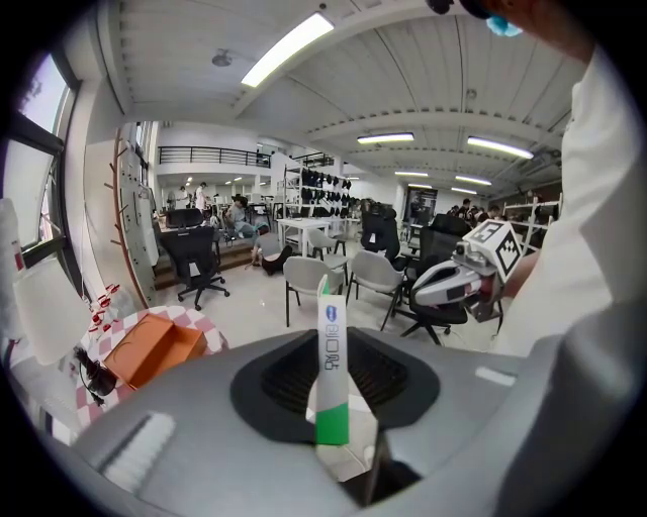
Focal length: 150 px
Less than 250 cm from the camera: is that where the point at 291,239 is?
nope
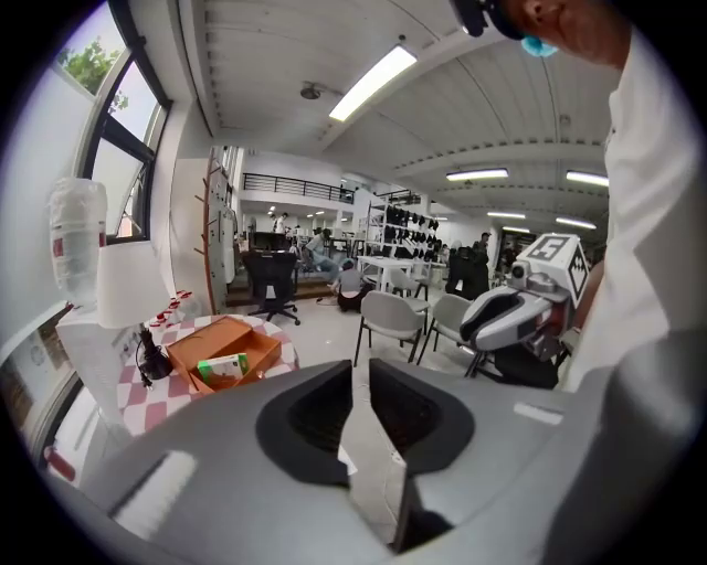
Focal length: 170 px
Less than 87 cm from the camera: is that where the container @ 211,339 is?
yep
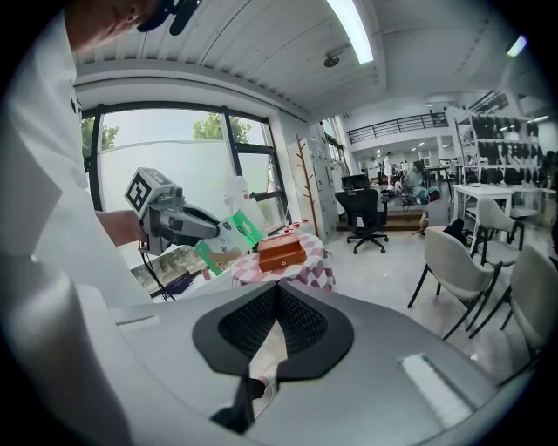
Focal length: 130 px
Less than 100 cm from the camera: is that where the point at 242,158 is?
nope
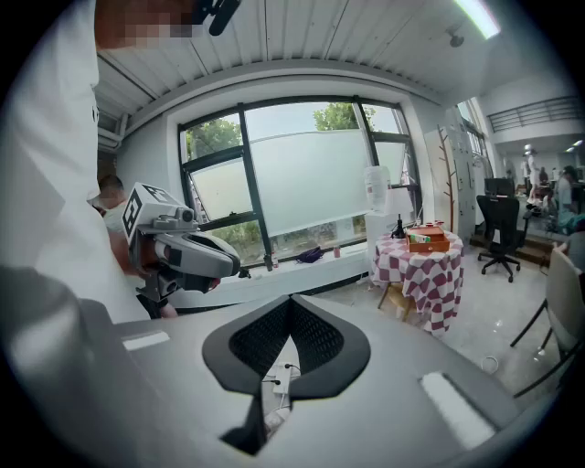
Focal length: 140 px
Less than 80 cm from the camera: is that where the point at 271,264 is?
nope
